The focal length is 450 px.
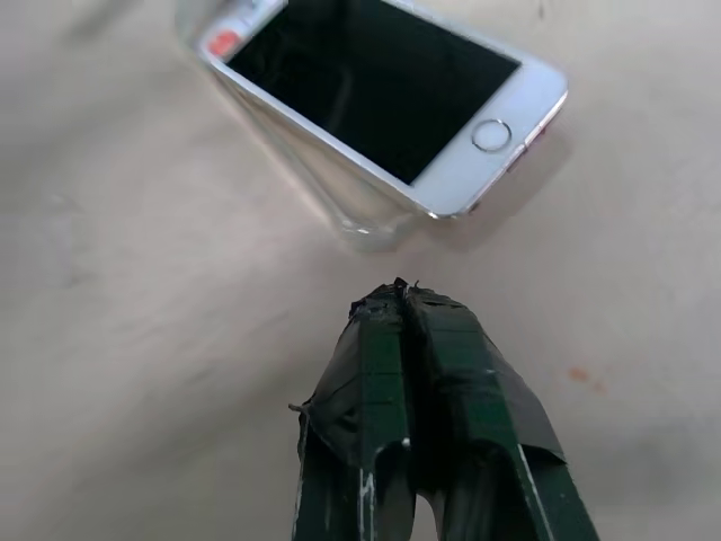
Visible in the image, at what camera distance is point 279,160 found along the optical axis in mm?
150

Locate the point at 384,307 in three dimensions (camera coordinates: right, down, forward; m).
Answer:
(0.006, 0.007, 0.084)

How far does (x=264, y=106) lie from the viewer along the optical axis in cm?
15.1

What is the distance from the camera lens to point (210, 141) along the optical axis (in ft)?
0.51

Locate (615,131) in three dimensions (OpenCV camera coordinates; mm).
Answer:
(82, -44, 139)

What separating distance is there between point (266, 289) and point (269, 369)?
0.95 inches

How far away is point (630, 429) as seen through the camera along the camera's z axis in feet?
0.34

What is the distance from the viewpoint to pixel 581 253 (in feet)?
0.41

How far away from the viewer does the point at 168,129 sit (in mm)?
158

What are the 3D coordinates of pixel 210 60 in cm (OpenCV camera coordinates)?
(-5.3, -7.7, 16.2)

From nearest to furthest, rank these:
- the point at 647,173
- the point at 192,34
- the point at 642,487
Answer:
the point at 642,487
the point at 647,173
the point at 192,34

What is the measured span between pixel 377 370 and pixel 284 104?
4.32 inches

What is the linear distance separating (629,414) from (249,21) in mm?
176

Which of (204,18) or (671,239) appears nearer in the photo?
(671,239)

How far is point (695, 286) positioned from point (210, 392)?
0.437ft

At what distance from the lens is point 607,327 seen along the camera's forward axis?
0.12 metres

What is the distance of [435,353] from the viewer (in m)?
0.07

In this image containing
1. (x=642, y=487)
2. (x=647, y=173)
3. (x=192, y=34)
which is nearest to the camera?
(x=642, y=487)

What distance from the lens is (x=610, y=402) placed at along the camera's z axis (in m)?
0.11

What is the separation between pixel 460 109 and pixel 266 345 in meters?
0.09

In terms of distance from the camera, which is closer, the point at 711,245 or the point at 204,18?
the point at 711,245

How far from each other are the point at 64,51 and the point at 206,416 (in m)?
0.16

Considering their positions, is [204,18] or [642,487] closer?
[642,487]
